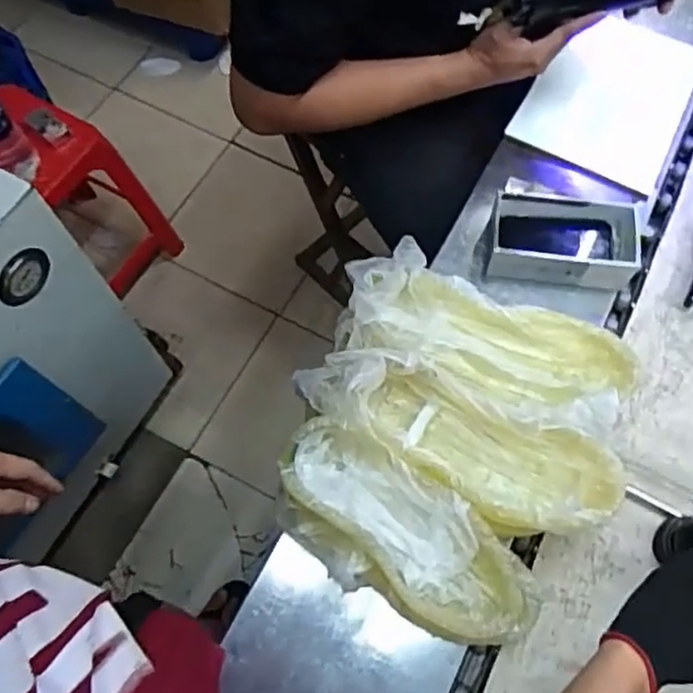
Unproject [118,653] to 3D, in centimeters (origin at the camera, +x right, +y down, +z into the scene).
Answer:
(-16.0, 21.7, 47.5)

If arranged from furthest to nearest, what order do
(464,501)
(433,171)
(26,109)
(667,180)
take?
(26,109)
(433,171)
(667,180)
(464,501)

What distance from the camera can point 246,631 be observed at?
689 millimetres

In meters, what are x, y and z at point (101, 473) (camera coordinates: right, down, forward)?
(-0.492, 0.256, 1.357)

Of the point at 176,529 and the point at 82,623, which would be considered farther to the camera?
the point at 176,529

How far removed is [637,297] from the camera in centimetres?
85.7

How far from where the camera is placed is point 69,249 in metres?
0.969

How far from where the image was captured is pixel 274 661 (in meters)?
0.679

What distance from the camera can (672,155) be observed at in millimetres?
912

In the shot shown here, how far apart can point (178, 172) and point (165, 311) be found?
0.435 metres

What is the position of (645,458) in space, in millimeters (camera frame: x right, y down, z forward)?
(361, 135, 769)

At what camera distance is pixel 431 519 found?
2.182 ft

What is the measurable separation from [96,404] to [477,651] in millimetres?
764

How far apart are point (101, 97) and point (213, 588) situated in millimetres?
1347

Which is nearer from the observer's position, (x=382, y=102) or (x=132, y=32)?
(x=382, y=102)

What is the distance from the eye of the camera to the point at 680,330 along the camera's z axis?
2.721ft

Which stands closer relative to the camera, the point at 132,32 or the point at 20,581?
the point at 20,581

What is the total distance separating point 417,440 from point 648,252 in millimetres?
455

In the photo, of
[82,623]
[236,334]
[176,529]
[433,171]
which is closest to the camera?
[82,623]

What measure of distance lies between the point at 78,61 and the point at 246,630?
6.061ft

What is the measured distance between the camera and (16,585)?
0.468 meters

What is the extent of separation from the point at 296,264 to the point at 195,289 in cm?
25.6

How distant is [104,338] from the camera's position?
1148mm
